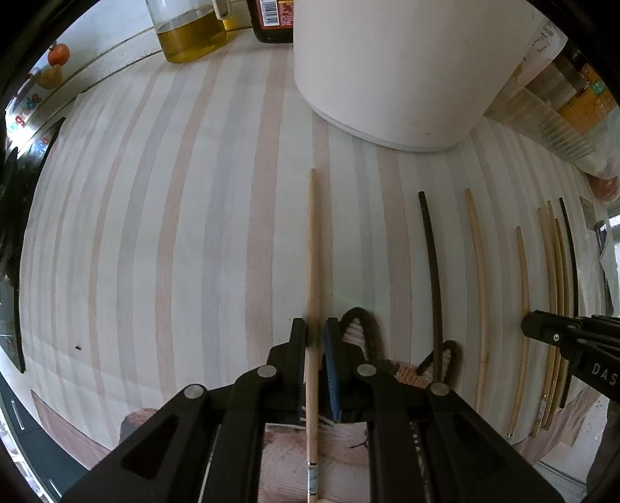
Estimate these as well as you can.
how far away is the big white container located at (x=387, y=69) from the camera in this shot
83 mm
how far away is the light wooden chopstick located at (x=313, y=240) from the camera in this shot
133 mm
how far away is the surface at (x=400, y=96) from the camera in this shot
98 mm
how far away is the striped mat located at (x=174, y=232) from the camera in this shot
133 mm
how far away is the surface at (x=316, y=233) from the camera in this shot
134 mm
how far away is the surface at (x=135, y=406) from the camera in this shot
114 mm
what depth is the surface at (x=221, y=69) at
153 mm
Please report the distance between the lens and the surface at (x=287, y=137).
143 mm
